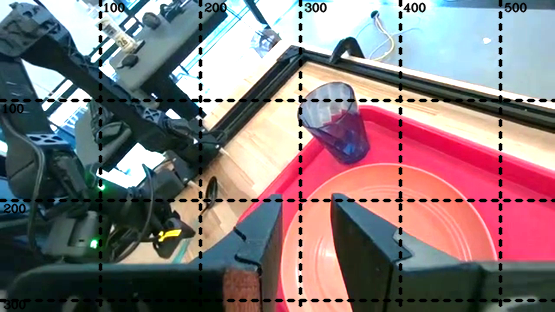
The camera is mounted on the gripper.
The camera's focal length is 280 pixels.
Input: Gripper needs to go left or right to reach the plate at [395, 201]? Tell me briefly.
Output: Right for the plate at [395, 201].
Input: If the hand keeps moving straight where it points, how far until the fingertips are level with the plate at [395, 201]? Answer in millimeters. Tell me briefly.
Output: Approx. 253 millimetres.
